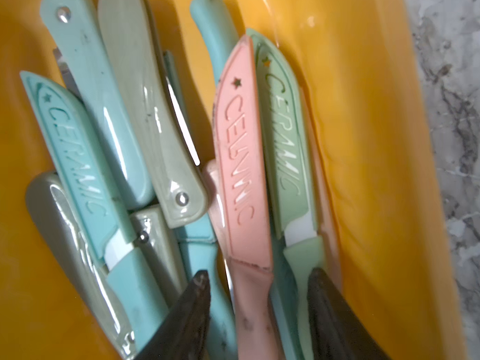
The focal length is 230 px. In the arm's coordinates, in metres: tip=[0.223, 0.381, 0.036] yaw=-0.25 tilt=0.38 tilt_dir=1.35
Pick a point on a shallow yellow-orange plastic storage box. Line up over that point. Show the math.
Shallow yellow-orange plastic storage box: pixel (3, 307)
Spot straight below the gripper: (255, 251)
Gap right in the picture ≈ -0.102 m
Gap up in the picture ≈ -0.009 m
Picture right, in the arm's axes = (cos(yaw), sin(yaw)) = (cos(-0.25), sin(-0.25)) = (0.969, -0.247)
Picture up, in the arm's axes = (-sin(yaw), cos(yaw)) = (0.247, 0.969)
Move = gap right × picture right + gap up × picture up = -0.102 × (0.969, -0.247) + (-0.009) × (0.247, 0.969) = (-0.101, 0.016) m
New position = tip + move = (0.223, 0.381) + (-0.101, 0.016) = (0.122, 0.397) m
Distance to move = √((-0.101)² + 0.016²) = 0.102 m
Already lined up (within 0.02 m)? 0.102 ≥ 0.02, so no
